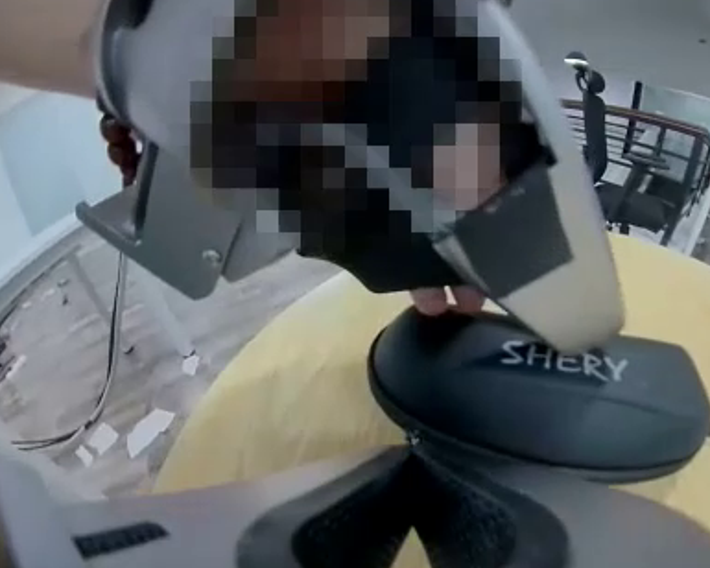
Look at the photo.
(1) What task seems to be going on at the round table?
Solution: Handling a zippered case.
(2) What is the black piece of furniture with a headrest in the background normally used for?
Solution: It is normally used for sitting on, such as when working at a desk.
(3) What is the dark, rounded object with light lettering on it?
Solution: It is a zippered hard case, like one for glasses.
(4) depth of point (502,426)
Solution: 3.4 inches
